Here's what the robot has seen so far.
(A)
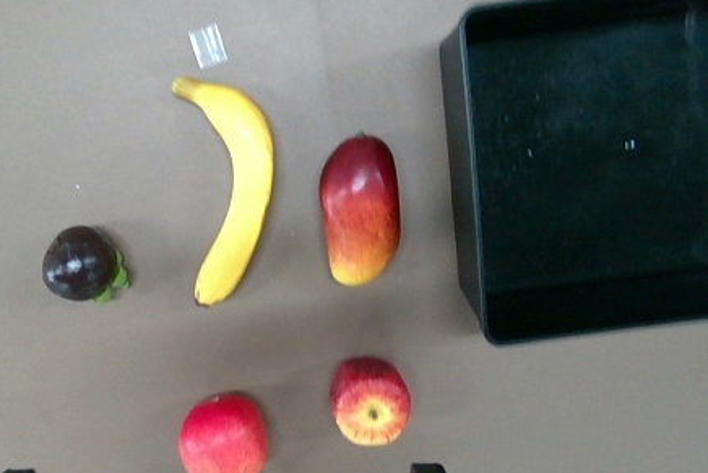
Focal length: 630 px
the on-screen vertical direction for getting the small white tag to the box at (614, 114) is down
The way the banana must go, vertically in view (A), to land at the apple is down.
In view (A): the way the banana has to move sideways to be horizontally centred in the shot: right.
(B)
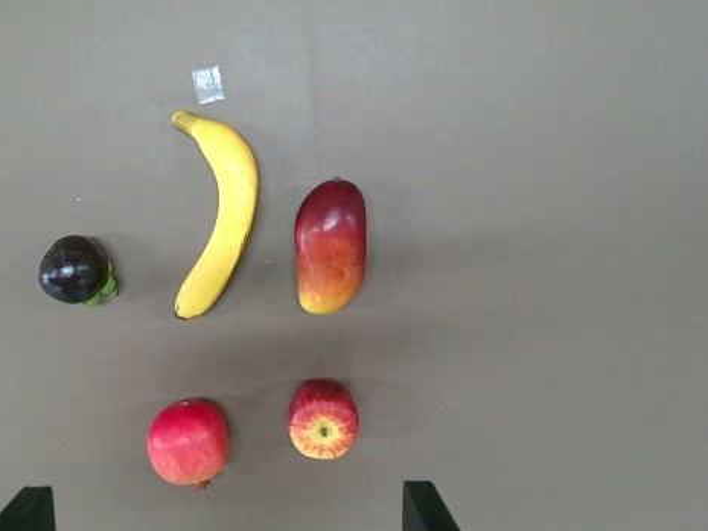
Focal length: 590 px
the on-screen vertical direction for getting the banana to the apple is down
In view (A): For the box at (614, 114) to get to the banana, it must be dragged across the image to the left.
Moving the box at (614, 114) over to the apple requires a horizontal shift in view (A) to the left.
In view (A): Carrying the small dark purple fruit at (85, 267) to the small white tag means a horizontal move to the right in the frame.
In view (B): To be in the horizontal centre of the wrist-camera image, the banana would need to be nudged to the right.
